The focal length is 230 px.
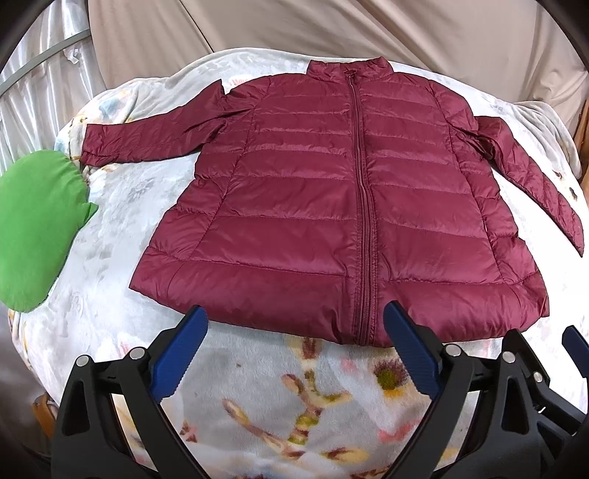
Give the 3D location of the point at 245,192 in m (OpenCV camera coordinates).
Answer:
(-0.058, -0.058, 0.260)

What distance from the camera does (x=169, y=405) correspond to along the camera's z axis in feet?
0.508

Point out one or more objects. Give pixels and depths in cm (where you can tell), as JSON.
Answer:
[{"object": "pale floral blanket", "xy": [294, 397], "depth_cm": 16.1}, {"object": "green cloth", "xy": [33, 224]}, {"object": "maroon quilted puffer jacket", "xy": [331, 206], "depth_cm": 23.4}]

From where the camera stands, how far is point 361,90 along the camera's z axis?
0.353 metres

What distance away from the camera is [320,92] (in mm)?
370

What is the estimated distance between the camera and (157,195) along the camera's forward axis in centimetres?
30.9

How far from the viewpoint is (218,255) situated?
21.3 cm

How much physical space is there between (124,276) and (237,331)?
7.10 inches

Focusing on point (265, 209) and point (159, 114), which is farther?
point (159, 114)

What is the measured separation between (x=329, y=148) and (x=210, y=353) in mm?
288

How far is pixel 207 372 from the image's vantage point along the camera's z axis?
176 mm

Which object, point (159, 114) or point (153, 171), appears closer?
point (153, 171)

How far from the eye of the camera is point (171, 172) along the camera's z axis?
33.4 cm

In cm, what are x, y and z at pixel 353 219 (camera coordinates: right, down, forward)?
(6.0, -2.2, 22.2)

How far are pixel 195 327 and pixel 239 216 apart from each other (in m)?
0.159

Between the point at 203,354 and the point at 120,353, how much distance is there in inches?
4.83

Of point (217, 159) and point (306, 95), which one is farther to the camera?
point (306, 95)

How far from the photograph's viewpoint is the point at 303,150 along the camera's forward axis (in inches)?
11.60
